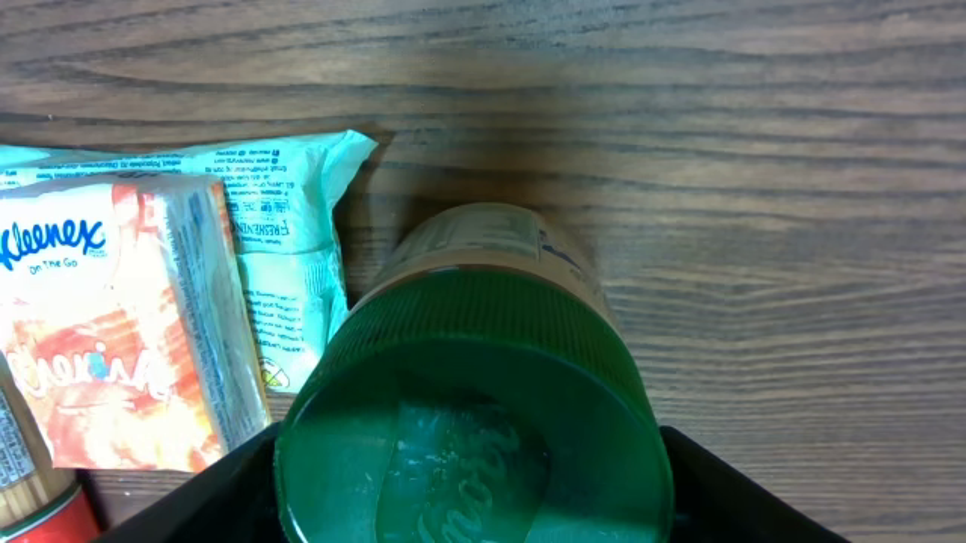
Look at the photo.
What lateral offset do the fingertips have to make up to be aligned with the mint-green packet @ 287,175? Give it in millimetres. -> 48 mm to the left
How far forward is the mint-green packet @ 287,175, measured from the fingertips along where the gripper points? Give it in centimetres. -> 5.0 cm
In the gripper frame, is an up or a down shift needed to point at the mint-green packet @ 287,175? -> up
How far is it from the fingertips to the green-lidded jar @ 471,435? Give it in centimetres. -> 2.2 cm
